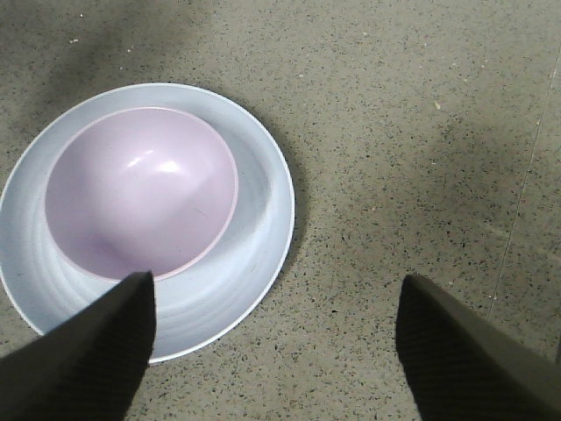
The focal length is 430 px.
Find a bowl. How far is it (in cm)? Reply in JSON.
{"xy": [141, 195], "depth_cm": 34.4}
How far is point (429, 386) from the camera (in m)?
0.100
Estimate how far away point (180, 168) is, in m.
0.351
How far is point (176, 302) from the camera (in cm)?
32.1
